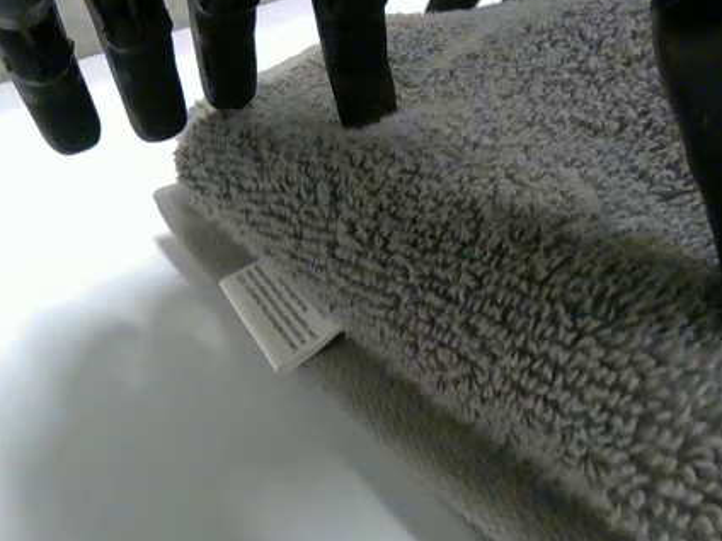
**Question:** Estimate how far from the lens point column 36, row 286 is. Round it.
**Answer:** 35 centimeters

**Question:** Point column 208, row 334 to point column 33, row 288, how far? Round it.
**Answer:** 11 centimeters

**Question:** Could you estimate how far point column 91, row 68 is from the camera? Round it.
**Answer:** 63 centimeters

**Question:** I wonder if point column 290, row 7 is further away from the camera than point column 208, row 334. Answer yes or no.
**Answer:** yes

**Question:** How much distance separates the camera from point column 33, row 288? Round it.
**Answer:** 35 centimeters

**Question:** Camera distance of point column 46, row 267? Round it.
**Answer:** 36 centimeters

**Question:** What distance is there between point column 36, row 286 and point column 290, row 7? Round it.
**Answer:** 49 centimeters

